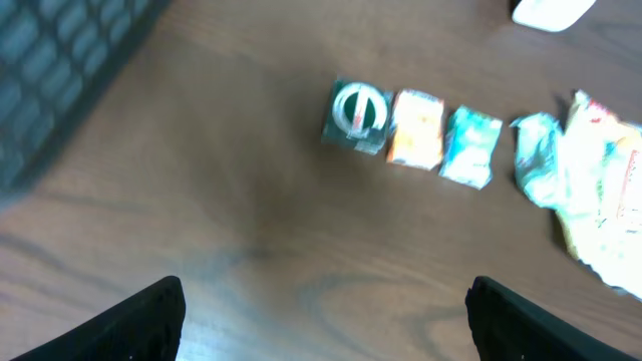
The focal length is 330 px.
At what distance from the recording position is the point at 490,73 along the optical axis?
0.41 m

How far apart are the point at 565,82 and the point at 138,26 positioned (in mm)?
512

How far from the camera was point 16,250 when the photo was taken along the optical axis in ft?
0.86

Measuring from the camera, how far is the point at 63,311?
0.26 meters

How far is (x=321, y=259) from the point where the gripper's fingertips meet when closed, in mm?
214

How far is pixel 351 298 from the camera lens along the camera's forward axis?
11.87 inches

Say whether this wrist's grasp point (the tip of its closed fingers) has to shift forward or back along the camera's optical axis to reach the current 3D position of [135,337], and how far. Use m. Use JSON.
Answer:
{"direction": "back", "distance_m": 0.020}

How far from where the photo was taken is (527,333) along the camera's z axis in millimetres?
66

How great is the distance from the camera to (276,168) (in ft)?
1.05

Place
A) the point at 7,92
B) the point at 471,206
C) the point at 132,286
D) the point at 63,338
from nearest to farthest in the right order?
1. the point at 63,338
2. the point at 7,92
3. the point at 132,286
4. the point at 471,206

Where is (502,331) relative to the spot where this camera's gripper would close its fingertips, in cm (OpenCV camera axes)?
(4.2, 0.1, -2.1)

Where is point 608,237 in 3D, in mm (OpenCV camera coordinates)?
(296, 58, 335)

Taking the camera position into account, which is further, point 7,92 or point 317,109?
point 317,109

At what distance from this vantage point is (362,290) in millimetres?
305

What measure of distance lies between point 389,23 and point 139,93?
0.963 feet

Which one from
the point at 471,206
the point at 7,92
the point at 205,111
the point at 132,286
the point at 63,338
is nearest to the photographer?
the point at 63,338

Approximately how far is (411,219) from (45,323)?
0.33m

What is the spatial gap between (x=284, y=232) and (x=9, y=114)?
21.4 cm

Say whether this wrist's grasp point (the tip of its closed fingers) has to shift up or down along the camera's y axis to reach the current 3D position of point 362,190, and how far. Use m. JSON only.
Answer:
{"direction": "up", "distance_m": 0.025}

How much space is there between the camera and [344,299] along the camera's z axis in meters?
0.30

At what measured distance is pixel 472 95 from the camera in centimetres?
39.2

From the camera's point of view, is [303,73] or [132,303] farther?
[303,73]

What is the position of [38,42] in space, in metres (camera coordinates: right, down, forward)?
(-0.184, -0.090, 0.208)

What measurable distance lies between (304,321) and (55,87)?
26.9cm

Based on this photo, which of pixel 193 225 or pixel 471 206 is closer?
pixel 193 225

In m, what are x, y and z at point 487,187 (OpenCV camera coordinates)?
(0.182, 0.007, 0.361)

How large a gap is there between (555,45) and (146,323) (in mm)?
559
